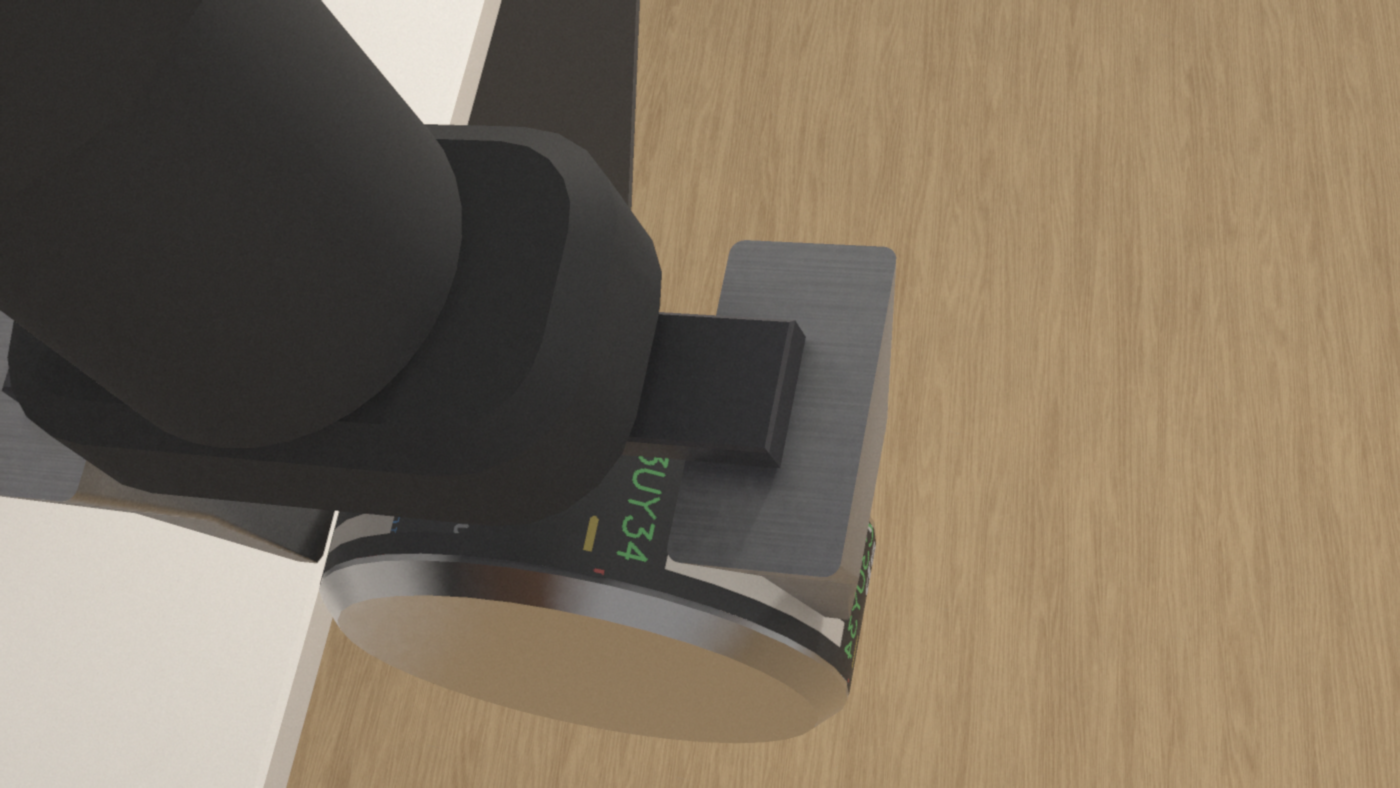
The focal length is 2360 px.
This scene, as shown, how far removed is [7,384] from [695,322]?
98 millimetres

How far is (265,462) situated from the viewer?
0.908 ft

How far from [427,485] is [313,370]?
23 mm

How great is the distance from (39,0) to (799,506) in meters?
0.120

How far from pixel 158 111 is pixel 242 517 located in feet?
0.483

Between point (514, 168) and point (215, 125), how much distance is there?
5.8 cm

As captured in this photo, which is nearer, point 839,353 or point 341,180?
point 341,180

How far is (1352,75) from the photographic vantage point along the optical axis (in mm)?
1997

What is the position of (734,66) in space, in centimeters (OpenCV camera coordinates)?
(2.9, -27.3, 196.4)

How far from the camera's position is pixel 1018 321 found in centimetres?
178.6

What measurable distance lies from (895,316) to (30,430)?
1.481 meters

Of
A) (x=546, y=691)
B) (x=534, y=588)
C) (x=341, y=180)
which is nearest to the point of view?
(x=341, y=180)

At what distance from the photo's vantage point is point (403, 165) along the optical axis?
0.257 meters

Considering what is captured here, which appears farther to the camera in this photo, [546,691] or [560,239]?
[546,691]

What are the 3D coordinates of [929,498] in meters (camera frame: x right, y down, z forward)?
(0.162, 0.074, 1.666)

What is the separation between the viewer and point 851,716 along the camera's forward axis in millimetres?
1540

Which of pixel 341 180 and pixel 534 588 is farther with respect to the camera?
pixel 534 588

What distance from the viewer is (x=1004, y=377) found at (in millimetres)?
1747

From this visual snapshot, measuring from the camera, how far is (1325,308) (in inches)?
71.32

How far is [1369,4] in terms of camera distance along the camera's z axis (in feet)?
6.767

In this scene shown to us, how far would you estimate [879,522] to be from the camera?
64.94 inches

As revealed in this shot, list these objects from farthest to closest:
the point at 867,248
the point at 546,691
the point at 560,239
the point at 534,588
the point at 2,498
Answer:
the point at 2,498 > the point at 546,691 > the point at 534,588 > the point at 867,248 > the point at 560,239

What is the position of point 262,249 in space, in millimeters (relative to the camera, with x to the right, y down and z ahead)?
(-44, -15, 238)
